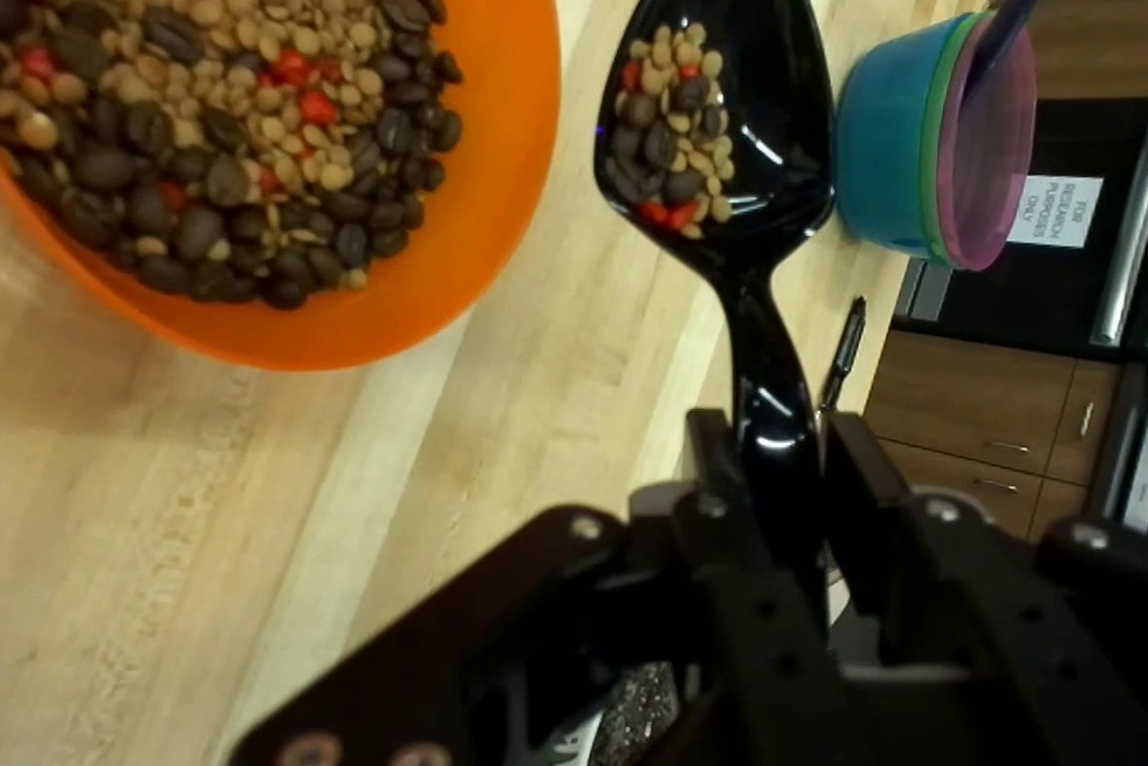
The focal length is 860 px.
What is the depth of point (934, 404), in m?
2.378
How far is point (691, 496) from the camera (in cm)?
13.0
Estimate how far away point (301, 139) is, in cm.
18.4
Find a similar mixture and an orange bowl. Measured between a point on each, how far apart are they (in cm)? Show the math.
Similar mixture: at (668, 166), depth ~ 16.8 cm
Orange bowl: at (357, 327), depth ~ 18.2 cm
Gap in the image plane ~ 7.2 cm
Depth gap = 18.2 - 16.8 = 1.4 cm
Straight-line distance = sqrt(gap in the image plane**2 + depth gap**2) = sqrt(7.2**2 + 1.4**2) = 7.3 cm
